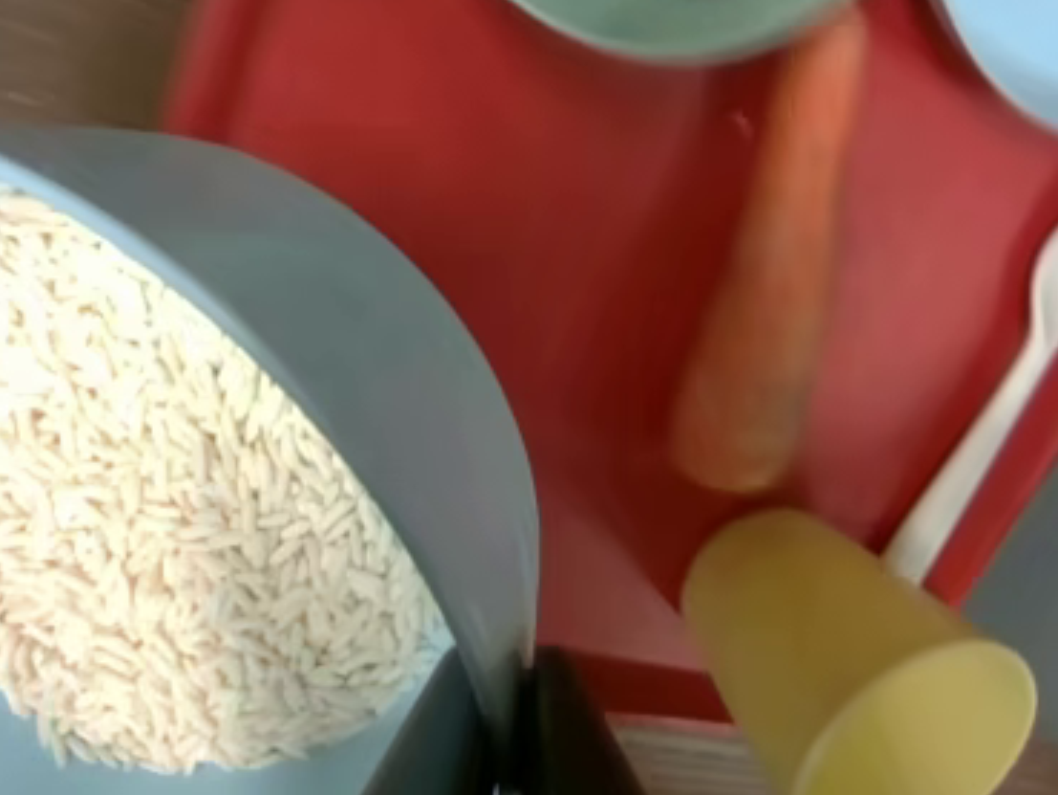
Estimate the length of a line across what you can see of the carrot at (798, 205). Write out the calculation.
Real size ≈ 12.7 cm
Endpoints: (717, 489), (854, 12)
Size in the image = sqrt((854 - 717)^2 + (489 - 12)^2) = 496 px
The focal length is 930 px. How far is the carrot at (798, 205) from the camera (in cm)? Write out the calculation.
Depth = focal length * real size / size in the image = 930 * 12.7 / 496 = 23.8 cm
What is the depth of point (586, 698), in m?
0.08
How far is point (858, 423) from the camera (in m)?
0.30
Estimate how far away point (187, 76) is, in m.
0.19
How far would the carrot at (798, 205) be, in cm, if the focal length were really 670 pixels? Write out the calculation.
Depth = focal length * real size / size in the image = 670 * 12.7 / 496 = 17.2 cm
